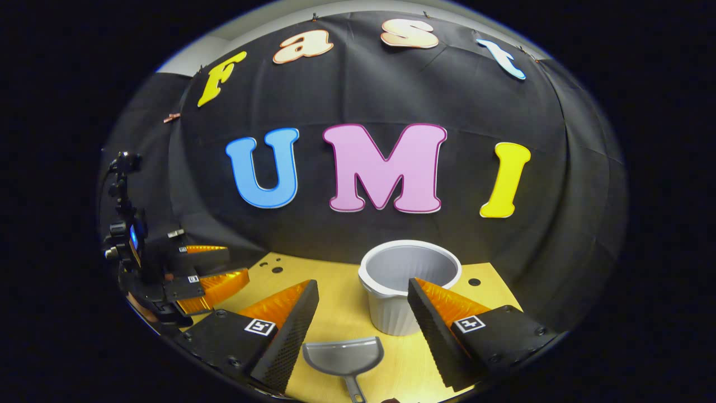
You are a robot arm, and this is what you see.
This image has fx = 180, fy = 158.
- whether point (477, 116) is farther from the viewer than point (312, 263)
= no
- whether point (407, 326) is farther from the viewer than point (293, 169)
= no
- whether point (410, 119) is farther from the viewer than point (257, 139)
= no
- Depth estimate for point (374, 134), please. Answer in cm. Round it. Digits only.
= 46
